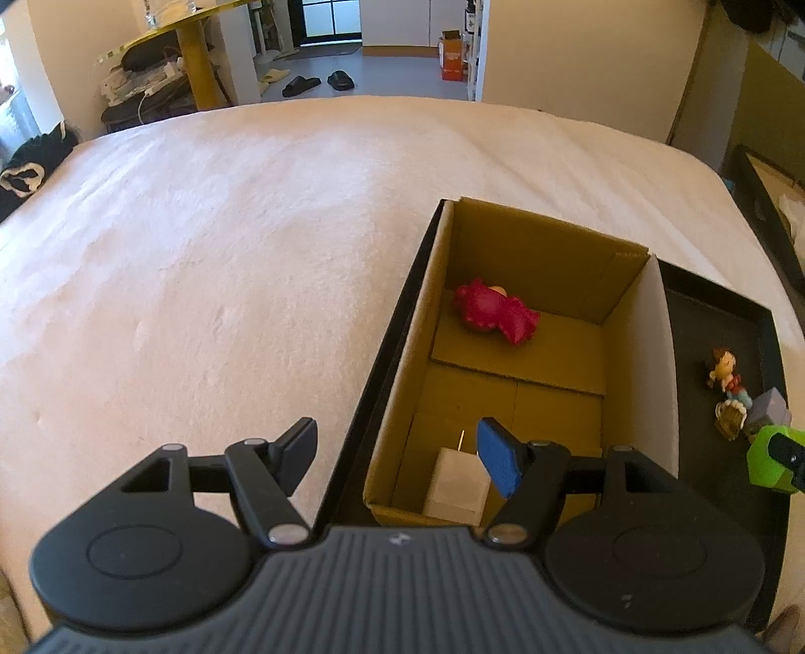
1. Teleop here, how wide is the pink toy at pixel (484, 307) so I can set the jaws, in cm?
3.4 centimetres
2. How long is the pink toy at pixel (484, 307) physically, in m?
0.066 metres
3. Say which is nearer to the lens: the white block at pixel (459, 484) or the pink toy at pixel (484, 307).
The white block
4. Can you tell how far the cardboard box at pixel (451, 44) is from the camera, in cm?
161.9 centimetres
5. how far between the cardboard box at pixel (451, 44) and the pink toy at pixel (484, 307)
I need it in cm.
211.3 centimetres
